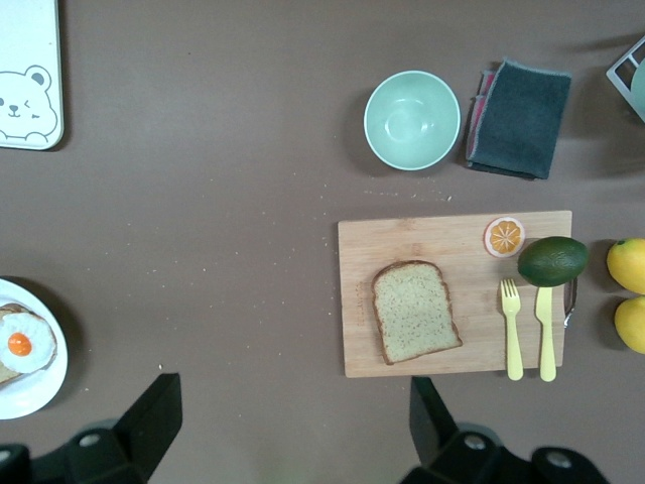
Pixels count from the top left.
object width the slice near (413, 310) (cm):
10
